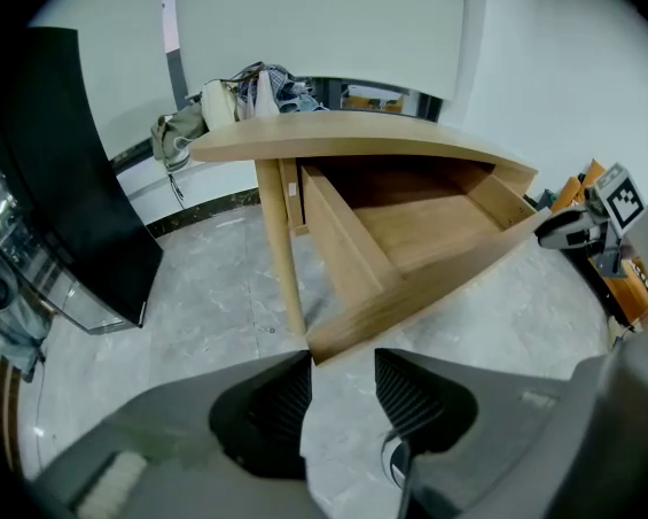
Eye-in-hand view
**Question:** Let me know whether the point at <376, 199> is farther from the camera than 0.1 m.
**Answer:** Yep.

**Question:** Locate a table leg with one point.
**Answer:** <282, 241>

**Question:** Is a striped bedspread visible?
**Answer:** Nope.

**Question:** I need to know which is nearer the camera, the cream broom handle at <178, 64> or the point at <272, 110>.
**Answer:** I can't spot any cream broom handle.

